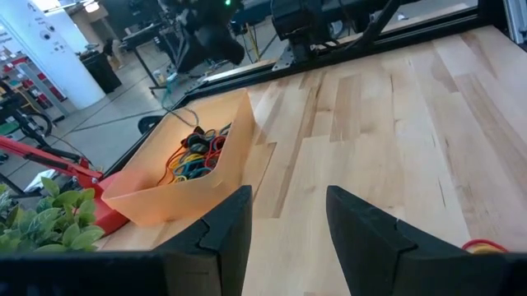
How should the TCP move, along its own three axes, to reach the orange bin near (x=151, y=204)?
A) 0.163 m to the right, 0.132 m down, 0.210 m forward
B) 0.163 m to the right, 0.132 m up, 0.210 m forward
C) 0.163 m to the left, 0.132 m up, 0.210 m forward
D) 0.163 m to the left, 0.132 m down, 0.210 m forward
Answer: D
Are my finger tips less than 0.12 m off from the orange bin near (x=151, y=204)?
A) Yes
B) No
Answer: B
